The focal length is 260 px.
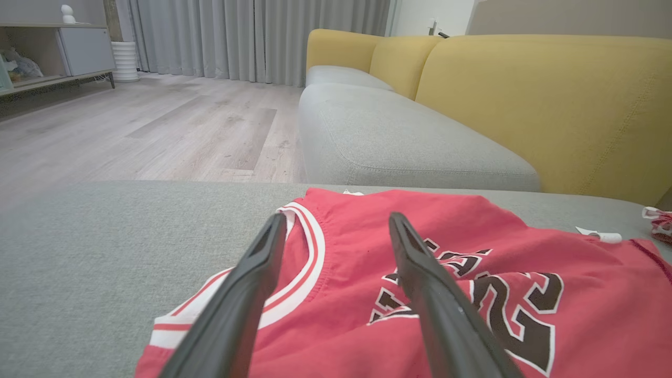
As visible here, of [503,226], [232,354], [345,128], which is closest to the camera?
[232,354]

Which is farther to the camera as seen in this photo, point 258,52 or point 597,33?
point 258,52

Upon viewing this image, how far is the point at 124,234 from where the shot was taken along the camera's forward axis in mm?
229

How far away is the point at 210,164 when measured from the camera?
116.8cm

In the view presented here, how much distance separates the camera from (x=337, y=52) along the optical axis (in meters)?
2.485

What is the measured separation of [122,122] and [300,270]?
188.7 cm

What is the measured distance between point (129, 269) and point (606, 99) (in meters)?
0.895

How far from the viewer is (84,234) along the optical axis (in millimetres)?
225

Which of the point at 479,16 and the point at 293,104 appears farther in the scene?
the point at 293,104

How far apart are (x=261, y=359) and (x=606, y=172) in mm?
818

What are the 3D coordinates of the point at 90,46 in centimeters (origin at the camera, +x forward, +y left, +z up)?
(183.9, 186.6, 117.1)

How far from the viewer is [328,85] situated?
1.282 metres

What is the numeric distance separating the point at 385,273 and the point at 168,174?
113.1 cm

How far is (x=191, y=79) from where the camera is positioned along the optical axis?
9.613ft

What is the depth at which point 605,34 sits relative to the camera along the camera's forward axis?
79.9 cm

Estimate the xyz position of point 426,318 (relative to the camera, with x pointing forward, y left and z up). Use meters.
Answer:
(0.067, -0.024, -0.032)

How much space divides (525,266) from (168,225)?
0.329 meters

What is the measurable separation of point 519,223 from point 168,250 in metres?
0.335

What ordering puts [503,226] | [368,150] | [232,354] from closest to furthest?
[232,354] → [503,226] → [368,150]

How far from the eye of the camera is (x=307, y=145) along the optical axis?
911 mm

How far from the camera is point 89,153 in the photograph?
1.123 metres

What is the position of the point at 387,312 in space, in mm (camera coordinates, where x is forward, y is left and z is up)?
(168, -34, -74)

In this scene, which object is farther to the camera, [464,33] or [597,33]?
[464,33]
